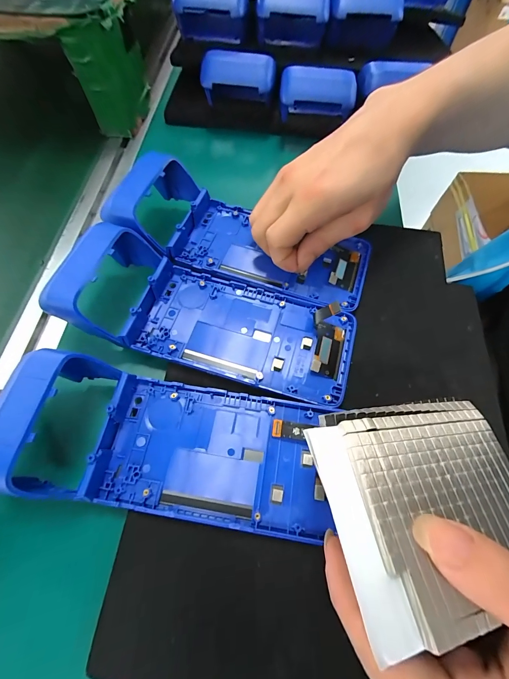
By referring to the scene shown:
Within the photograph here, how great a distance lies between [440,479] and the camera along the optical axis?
0.481ft

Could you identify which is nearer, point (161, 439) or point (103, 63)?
point (161, 439)

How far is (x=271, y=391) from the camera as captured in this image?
21.3 centimetres

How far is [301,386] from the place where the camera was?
0.216 metres

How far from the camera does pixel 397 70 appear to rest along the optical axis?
0.327 metres

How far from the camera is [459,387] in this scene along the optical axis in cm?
23.1

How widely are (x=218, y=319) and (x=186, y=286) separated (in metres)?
0.041

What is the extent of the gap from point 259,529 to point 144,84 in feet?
1.602

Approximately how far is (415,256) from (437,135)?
9.5 cm

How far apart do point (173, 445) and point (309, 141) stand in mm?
378

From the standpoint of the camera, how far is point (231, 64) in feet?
1.052

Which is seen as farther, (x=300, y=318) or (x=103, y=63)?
(x=103, y=63)

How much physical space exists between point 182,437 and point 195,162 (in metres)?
0.337

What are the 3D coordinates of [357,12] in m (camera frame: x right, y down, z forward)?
(0.116, -0.369, 0.337)

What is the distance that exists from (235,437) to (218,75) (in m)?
0.373

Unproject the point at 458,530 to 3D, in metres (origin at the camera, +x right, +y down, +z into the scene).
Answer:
(0.083, 0.078, 0.122)

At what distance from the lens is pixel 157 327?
23.5cm

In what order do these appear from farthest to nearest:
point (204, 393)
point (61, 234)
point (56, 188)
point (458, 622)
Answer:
point (56, 188) → point (61, 234) → point (204, 393) → point (458, 622)

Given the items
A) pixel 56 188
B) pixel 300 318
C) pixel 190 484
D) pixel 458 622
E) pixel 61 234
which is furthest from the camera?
pixel 56 188

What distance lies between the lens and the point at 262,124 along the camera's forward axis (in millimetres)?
370

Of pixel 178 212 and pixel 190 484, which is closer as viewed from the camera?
pixel 190 484

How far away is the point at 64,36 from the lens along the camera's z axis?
0.896 feet

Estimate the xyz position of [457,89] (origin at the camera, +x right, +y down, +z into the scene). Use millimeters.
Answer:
(144, -178, 212)
